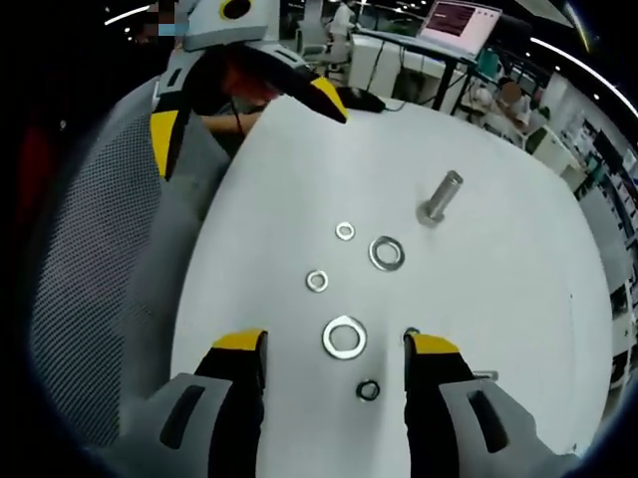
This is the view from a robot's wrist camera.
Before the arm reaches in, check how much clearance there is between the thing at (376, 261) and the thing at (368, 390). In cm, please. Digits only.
9.7
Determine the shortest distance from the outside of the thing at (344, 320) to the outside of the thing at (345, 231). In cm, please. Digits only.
7.2
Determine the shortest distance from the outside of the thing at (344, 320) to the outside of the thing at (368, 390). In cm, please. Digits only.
2.0
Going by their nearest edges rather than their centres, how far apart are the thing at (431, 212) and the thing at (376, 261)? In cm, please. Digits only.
4.6
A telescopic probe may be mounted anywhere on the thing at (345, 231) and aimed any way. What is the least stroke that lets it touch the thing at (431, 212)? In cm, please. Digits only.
8.0
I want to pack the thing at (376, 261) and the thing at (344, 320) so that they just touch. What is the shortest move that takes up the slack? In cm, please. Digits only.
5.2
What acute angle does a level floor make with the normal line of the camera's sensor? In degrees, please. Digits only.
60
